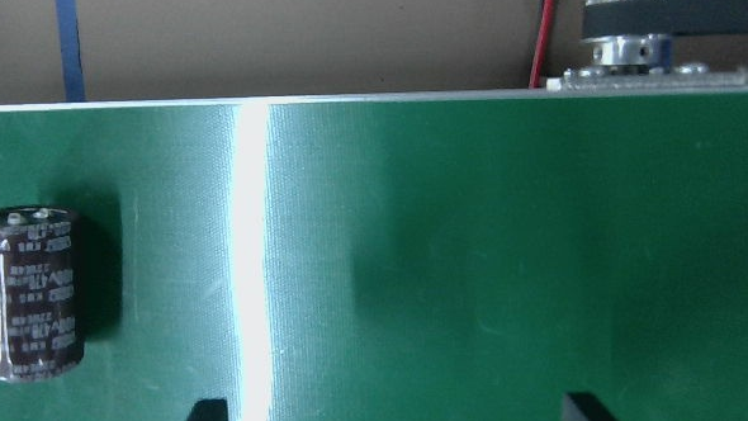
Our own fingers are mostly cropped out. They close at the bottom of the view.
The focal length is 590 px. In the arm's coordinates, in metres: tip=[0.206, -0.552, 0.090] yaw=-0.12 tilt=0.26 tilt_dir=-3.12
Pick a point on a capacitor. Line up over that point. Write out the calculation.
Capacitor: at (24, 242)
Going straight down, the gripper lands at: (405, 375)
Gap right in the image ≈ -0.115 m
Gap up in the image ≈ 0.043 m
Image right, in the arm's axes = (cos(yaw), sin(yaw)) = (cos(-0.12), sin(-0.12)) = (0.993, -0.120)
Image up, in the arm's axes = (-sin(yaw), cos(yaw)) = (0.120, 0.993)
Move = gap right × image right + gap up × image up = -0.115 × (0.993, -0.120) + 0.043 × (0.120, 0.993) = (-0.109, 0.056) m
Goal = tip + move = (0.206, -0.552) + (-0.109, 0.056) = (0.097, -0.496) m
Distance to move = √((-0.109)² + 0.056²) = 0.123 m
Already lined up (within 0.02 m)? 0.123 ≥ 0.02, so no
